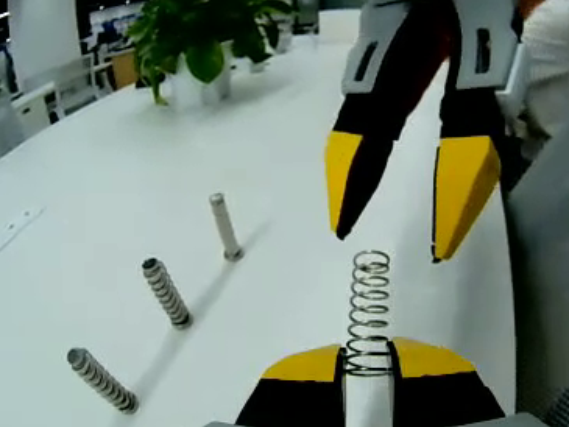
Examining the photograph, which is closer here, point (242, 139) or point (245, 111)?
point (242, 139)

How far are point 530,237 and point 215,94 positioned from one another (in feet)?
2.152

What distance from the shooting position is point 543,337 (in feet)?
0.555

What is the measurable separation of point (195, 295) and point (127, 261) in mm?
97

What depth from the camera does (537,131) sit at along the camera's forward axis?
67.0 centimetres

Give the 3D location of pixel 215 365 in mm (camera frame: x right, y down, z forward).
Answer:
(-50, 100, 201)

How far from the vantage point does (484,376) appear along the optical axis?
0.512ft

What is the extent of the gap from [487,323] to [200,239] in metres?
0.255

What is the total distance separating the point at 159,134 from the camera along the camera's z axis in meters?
0.570

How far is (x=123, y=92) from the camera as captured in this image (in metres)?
1.008

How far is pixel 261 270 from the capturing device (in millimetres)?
267

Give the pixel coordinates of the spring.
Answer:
(367,304)

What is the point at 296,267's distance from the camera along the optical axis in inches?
10.43

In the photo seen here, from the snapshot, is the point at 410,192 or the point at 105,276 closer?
the point at 105,276

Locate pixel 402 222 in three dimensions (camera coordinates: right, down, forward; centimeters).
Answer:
(10.8, 0.9, 28.9)

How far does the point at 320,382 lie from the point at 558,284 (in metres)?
0.213

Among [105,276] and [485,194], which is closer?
[485,194]

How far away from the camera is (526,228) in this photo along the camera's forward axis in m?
0.242
